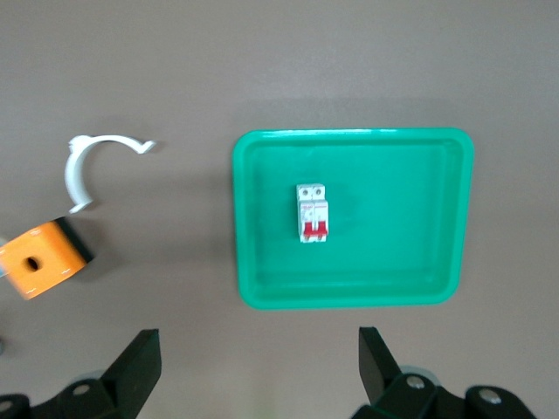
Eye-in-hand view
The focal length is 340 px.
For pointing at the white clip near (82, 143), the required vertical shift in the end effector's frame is up.
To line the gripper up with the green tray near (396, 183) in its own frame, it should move 18.2 cm right and 6.1 cm up.
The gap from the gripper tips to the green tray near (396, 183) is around 38.8 cm.
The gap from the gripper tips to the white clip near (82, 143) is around 42.2 cm.
